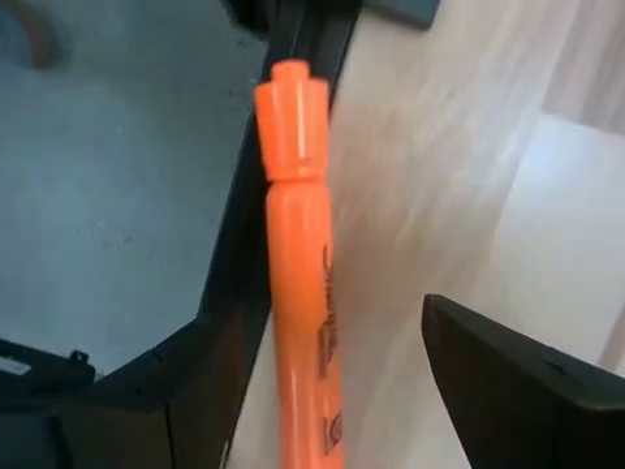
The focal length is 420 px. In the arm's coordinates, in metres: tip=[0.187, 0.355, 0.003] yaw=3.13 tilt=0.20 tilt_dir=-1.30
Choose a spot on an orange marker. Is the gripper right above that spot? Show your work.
Orange marker: pixel (298, 235)
Spot straight below the gripper: (334, 308)
Error right in the image ~ -0.009 m
Error up in the image ~ 0.020 m
Image right, in the arm's axes = (cos(yaw), sin(yaw)) = (cos(3.13), sin(3.13)) = (-1.000, 0.012)
Image up, in the arm's axes = (-sin(yaw), cos(yaw)) = (-0.012, -1.000)
Move = error right * image right + error up * image up = -0.009 * (-1.000, 0.012) + 0.020 * (-0.012, -1.000) = (0.009, -0.020) m
Target = tip + move = (0.187, 0.355) + (0.009, -0.020) = (0.196, 0.335) m
Length of the move = sqrt(0.009**2 + (-0.020)**2) = 0.022 m
Lined up (within 0.02 m)? 0.022 >= 0.02, so no
